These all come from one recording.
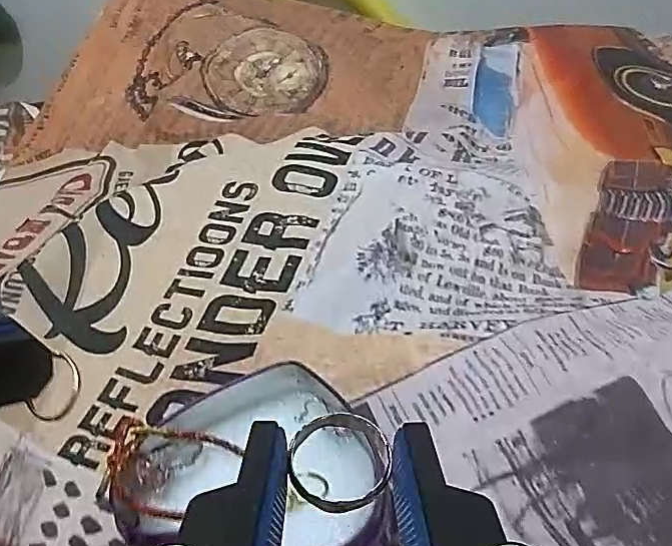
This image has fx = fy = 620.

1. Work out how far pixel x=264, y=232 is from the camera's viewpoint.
approx. 36.7 cm
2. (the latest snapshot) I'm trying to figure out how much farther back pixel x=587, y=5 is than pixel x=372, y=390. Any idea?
approx. 97.6 cm
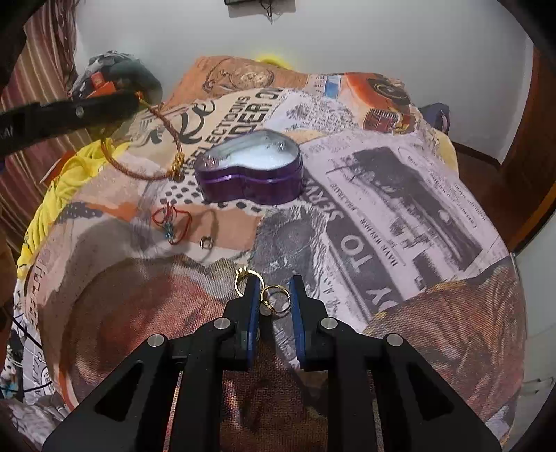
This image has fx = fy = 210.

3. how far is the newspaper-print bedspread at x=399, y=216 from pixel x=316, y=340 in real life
approx. 13.1 cm
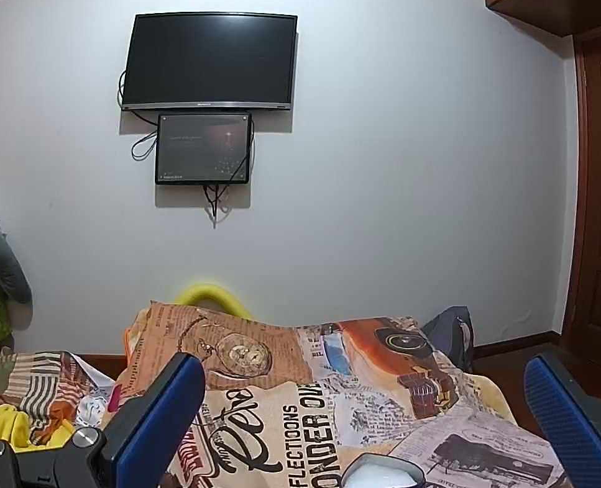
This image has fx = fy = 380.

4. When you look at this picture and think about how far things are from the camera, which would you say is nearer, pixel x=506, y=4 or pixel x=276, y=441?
pixel x=276, y=441
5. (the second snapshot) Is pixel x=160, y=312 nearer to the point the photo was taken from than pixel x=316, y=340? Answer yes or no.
no
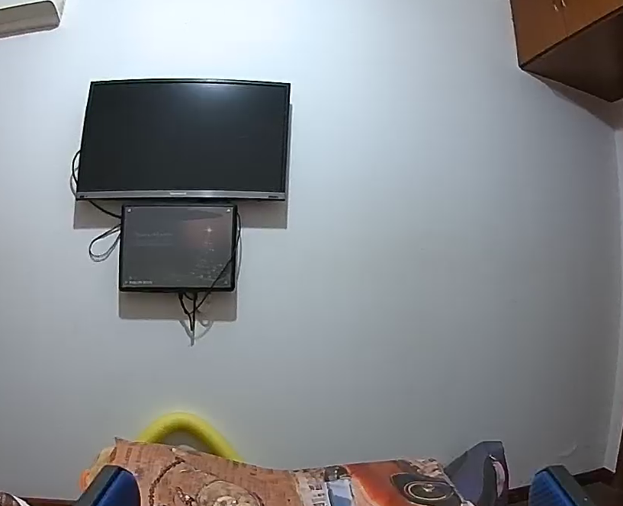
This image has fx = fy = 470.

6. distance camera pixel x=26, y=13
approx. 144.7 cm
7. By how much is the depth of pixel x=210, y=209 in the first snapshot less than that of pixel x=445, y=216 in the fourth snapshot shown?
143.3 cm
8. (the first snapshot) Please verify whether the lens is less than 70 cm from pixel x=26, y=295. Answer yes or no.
yes
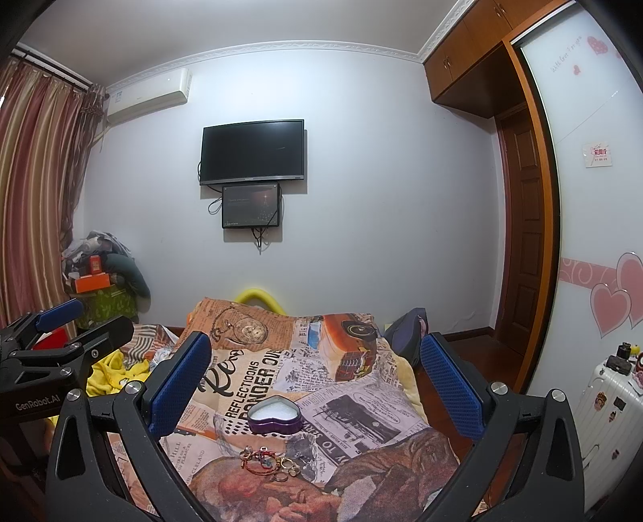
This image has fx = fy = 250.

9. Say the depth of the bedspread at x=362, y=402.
approx. 46.3 cm
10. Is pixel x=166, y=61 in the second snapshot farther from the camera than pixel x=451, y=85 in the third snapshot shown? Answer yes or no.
no
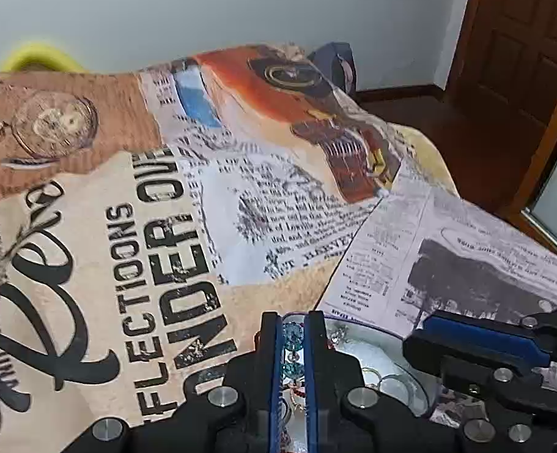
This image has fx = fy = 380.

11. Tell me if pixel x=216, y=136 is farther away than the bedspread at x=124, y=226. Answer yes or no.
yes
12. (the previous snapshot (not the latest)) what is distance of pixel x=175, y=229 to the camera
approx. 163.5 cm
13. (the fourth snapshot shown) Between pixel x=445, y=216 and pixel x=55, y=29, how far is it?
approx. 177.6 cm
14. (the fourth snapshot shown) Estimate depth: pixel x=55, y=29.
approx. 155.2 cm
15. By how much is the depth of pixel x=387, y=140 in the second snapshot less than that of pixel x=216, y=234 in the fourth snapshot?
131.7 cm
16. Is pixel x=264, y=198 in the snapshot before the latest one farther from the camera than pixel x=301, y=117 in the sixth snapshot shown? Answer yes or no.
yes
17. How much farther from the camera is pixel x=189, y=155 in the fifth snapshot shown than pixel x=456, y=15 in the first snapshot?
22.0 cm
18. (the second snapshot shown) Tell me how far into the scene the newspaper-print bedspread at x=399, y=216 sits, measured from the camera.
approx. 15.3 cm
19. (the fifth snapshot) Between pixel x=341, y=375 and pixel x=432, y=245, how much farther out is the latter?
approx. 113.4 cm
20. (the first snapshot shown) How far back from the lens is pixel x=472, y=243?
approx. 36.0 cm
